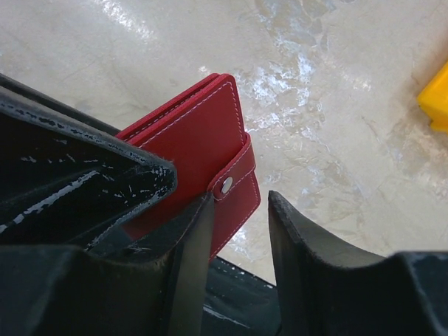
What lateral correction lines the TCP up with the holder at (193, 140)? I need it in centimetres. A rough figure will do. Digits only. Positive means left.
2
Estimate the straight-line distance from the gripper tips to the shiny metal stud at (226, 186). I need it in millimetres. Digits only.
9
